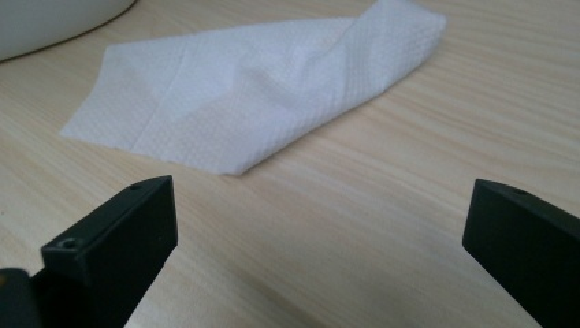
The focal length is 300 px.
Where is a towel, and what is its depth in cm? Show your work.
Pixel: (260, 88)
Opposite edges: (63, 128), (412, 70)
Size in the image = sqrt((412 - 63)^2 + (128 - 70)^2) = 354 px
True size: about 20.3 cm
Distance from the camera = focal length * true size / size in the image = 300 * 20.3 / 354 = 17.2 cm
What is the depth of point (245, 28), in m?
0.196
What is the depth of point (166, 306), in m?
0.121
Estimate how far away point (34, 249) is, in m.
0.133
